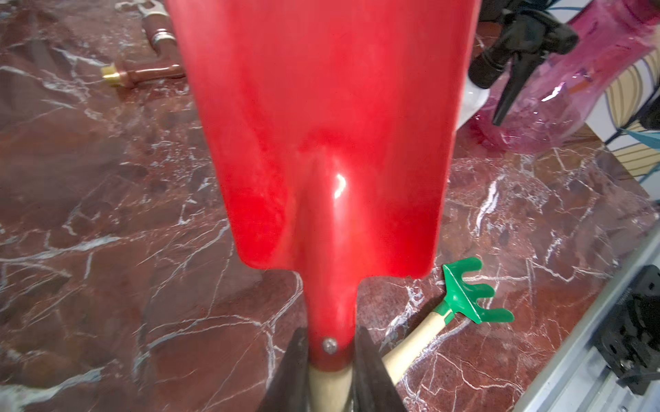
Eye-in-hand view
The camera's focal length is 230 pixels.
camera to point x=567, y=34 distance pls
0.166 meters.
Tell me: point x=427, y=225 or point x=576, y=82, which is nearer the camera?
Point x=427, y=225.
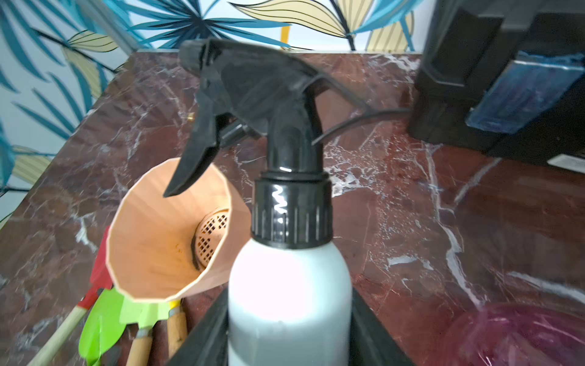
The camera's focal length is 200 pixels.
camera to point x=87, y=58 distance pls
0.563 meters.
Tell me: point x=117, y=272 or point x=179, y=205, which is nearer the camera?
Point x=117, y=272.
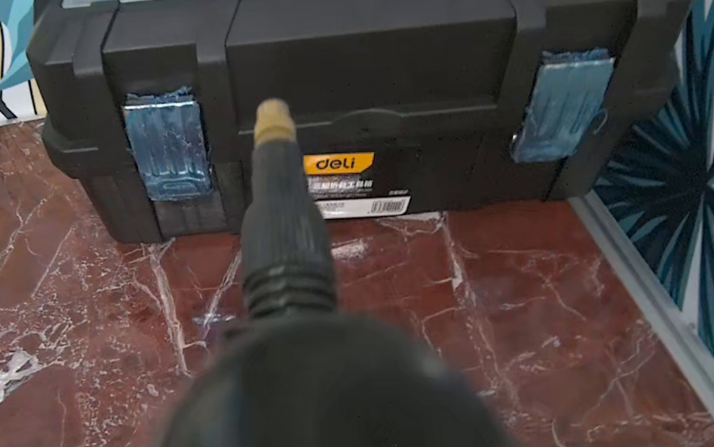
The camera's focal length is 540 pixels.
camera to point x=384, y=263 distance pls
0.427 meters.
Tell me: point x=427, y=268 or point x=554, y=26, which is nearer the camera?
Point x=554, y=26.
